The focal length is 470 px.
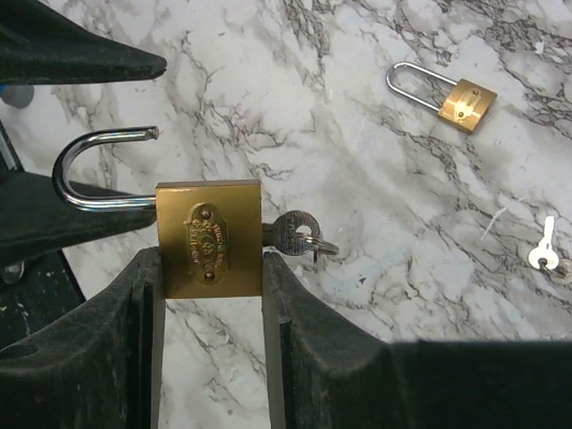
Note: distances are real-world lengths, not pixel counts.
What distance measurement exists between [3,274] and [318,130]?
33.4cm

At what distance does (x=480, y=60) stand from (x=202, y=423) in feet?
1.094

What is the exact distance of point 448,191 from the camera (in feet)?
1.085

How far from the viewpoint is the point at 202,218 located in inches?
5.25

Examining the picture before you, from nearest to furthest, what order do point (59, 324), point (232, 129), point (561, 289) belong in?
point (59, 324), point (561, 289), point (232, 129)

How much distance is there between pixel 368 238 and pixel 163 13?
0.283m

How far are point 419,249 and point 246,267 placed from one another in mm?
216

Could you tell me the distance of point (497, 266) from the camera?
31.6 centimetres

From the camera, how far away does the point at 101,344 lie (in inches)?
2.97

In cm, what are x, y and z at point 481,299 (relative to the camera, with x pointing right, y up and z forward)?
(12.4, -5.4, 31.6)

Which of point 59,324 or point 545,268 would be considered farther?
point 545,268

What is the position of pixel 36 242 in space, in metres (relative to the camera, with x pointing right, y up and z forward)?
(-0.081, -0.009, 0.144)

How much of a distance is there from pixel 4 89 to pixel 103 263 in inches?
8.39

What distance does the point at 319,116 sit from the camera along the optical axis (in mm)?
365

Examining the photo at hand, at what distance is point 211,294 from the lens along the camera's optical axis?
0.142 meters

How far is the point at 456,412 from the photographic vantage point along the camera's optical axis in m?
0.033

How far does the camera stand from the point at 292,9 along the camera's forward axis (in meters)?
0.385

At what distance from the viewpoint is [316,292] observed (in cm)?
34.7

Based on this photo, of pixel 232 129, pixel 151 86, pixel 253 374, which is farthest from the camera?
pixel 151 86

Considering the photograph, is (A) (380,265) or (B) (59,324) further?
(A) (380,265)

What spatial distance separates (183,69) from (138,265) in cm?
32.5

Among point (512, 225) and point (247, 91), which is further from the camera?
point (247, 91)

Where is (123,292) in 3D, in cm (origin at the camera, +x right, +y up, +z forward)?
(-3.7, -1.8, 10.2)
